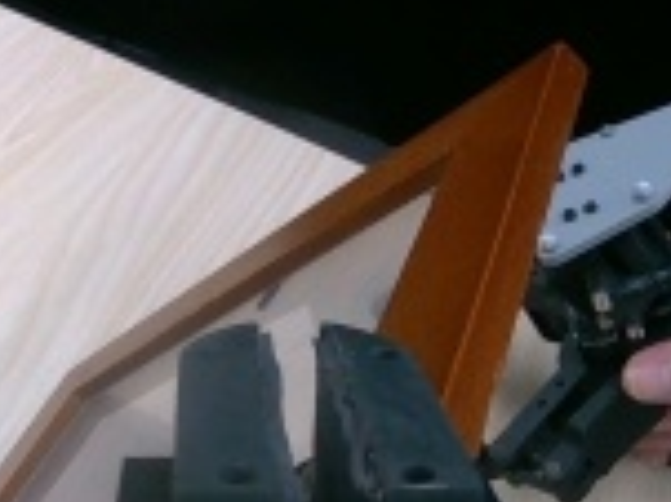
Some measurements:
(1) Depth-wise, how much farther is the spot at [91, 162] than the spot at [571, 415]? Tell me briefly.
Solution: Approximately 0.129 m.
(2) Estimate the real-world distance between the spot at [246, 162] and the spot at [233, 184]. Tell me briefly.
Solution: Around 0.021 m.
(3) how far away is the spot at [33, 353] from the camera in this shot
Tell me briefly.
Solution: The depth is 0.390 m.
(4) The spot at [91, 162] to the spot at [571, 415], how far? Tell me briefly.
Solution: My estimate is 0.268 m.
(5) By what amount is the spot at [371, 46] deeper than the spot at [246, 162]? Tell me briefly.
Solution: Something like 0.504 m.
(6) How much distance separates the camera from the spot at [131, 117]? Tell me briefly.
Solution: The depth is 0.527 m.
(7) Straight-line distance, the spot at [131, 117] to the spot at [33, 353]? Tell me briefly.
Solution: Straight line: 0.179 m.
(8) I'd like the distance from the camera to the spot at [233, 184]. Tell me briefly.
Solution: That's 0.511 m.
